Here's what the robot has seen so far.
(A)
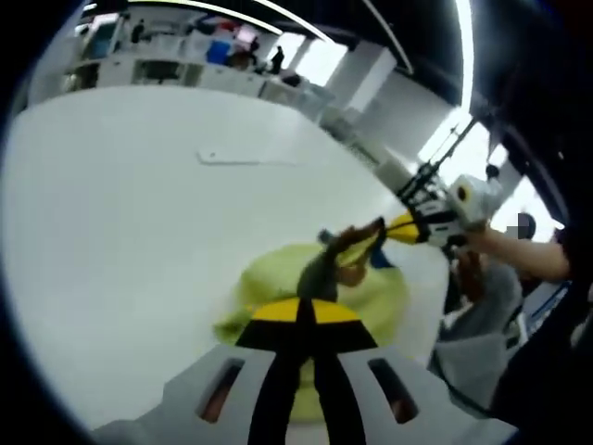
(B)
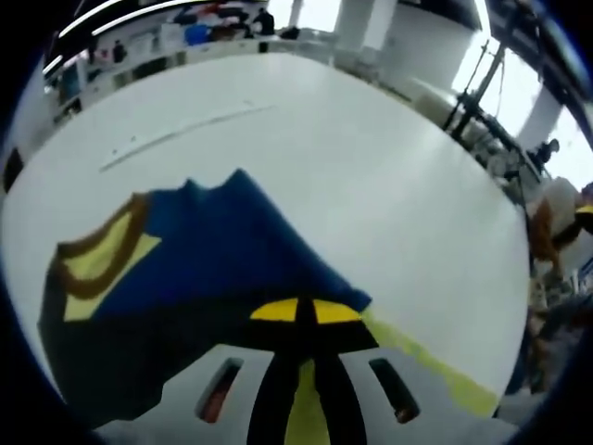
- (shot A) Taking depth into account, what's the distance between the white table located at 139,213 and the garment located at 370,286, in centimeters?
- 34 cm.
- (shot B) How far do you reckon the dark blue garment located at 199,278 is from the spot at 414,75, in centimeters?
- 501 cm.
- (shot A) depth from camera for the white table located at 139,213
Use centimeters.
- 20 cm.
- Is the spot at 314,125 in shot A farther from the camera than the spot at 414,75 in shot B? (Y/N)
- N.
